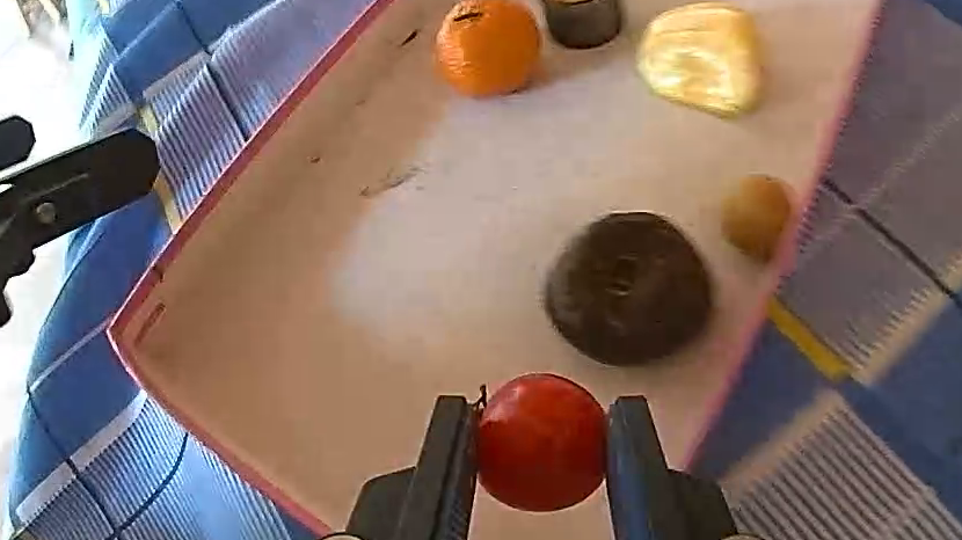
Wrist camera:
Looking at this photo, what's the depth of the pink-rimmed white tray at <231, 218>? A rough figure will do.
25 cm
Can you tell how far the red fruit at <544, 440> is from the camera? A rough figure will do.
12 cm
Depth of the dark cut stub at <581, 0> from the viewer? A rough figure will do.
26 cm
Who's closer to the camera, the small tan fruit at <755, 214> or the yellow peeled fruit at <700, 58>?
the small tan fruit
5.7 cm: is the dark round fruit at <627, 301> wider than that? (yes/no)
no
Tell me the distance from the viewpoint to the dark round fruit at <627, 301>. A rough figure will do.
19 cm
